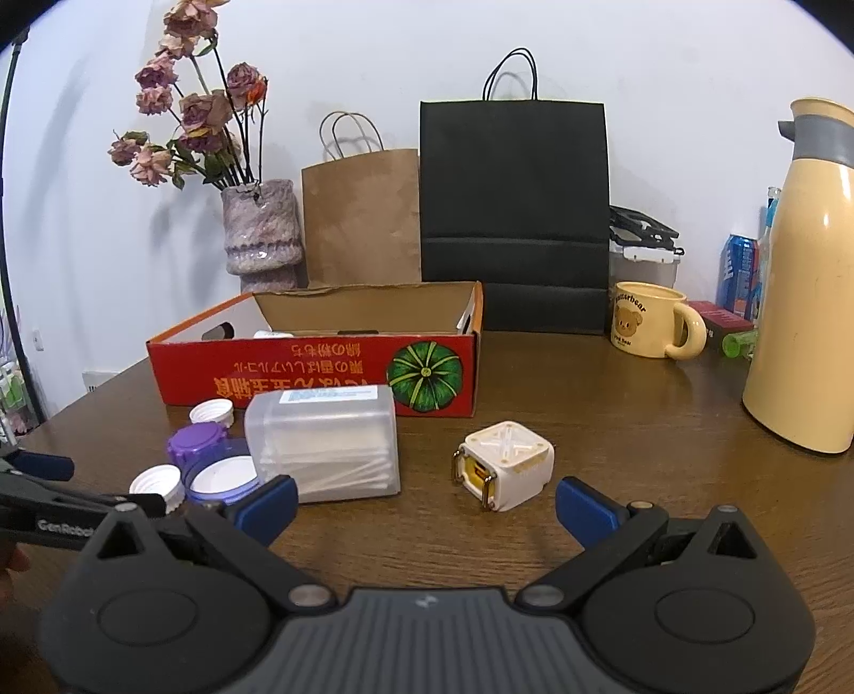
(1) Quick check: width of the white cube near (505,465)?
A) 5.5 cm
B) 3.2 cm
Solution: A
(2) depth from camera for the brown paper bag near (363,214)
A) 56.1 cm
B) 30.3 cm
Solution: A
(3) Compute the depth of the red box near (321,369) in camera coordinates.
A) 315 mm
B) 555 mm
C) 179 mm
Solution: A
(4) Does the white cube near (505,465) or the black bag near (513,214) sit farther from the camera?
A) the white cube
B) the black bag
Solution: B
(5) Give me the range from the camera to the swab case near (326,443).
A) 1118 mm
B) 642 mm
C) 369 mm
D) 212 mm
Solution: D
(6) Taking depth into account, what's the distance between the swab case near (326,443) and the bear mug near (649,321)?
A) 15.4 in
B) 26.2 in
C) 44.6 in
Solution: A
